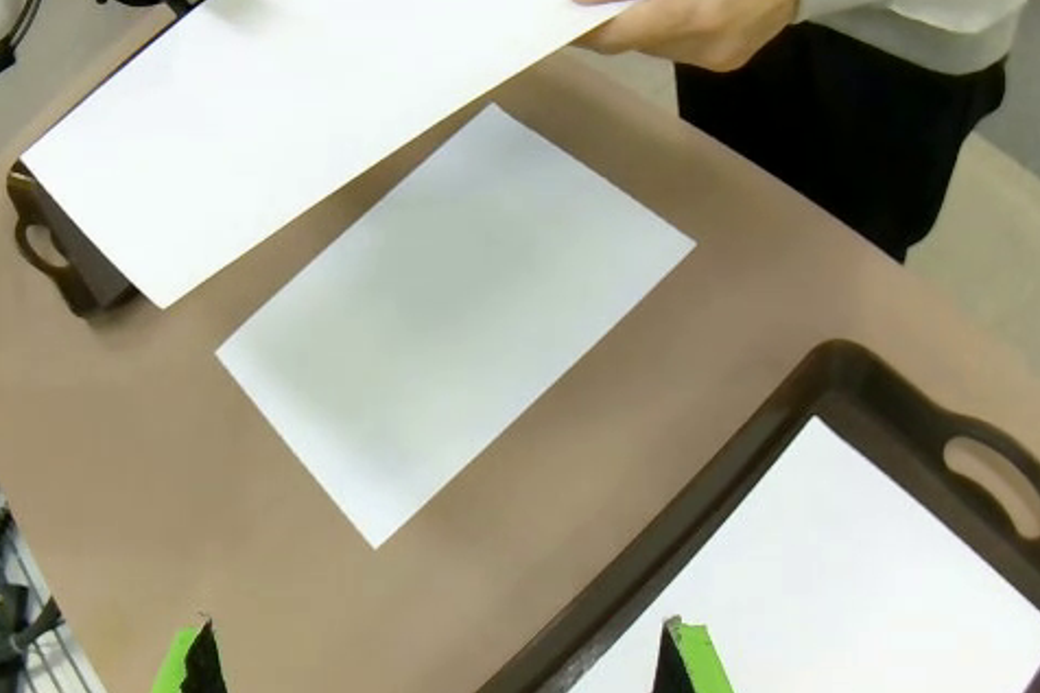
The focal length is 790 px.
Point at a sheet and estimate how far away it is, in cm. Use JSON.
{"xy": [424, 331], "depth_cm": 54.1}
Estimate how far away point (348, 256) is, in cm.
58.4
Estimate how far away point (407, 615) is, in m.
0.470
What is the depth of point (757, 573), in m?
0.417
